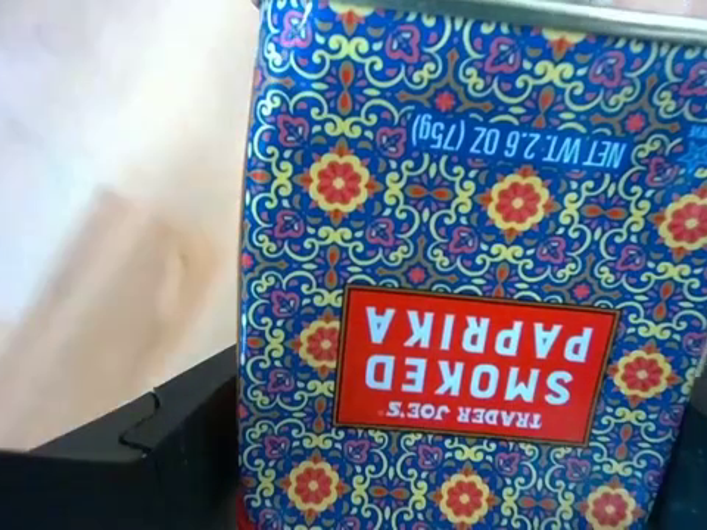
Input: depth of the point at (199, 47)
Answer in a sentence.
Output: Its depth is about 16.2 cm.
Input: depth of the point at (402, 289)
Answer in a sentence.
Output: Its depth is about 6.0 cm.
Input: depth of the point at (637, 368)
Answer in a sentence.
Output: Its depth is about 6.1 cm.
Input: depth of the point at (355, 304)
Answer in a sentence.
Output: Its depth is about 6.1 cm.
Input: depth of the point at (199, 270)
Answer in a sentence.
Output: Its depth is about 16.3 cm.
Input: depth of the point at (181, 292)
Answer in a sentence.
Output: Its depth is about 16.1 cm.
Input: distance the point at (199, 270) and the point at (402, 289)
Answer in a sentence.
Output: I get 11.8 cm.
